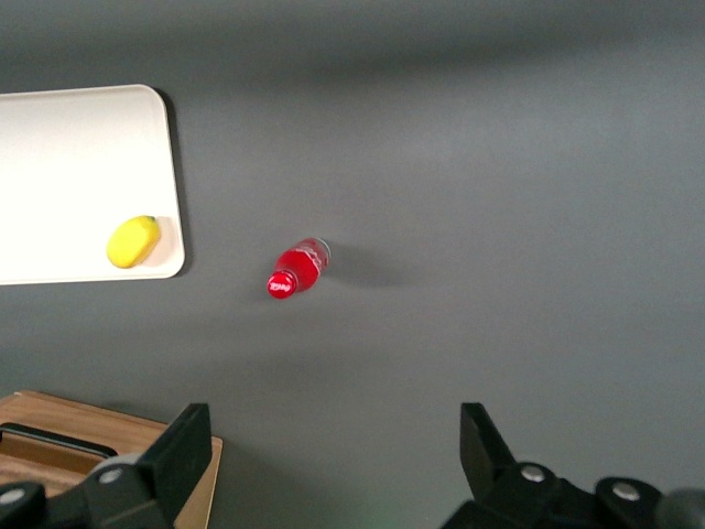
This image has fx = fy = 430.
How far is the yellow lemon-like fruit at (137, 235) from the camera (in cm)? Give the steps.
Real span ≈ 8.1 cm
Edges: (111, 262), (154, 219)
Span in the image = sqrt((154 - 111)^2 + (262 - 219)^2) = 61 px
Depth = focal length * real span / span in the image = 430 * 8.1 / 61 = 57.1 cm
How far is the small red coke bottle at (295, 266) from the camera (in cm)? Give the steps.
Real span ≈ 4.9 cm
Edges: (280, 255), (315, 281)
Span in the image = sqrt((315 - 280)^2 + (281 - 255)^2) = 44 px
Depth = focal length * real span / span in the image = 430 * 4.9 / 44 = 47.9 cm
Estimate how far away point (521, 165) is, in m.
0.57
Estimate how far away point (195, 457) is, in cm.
12.9
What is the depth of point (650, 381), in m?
0.62
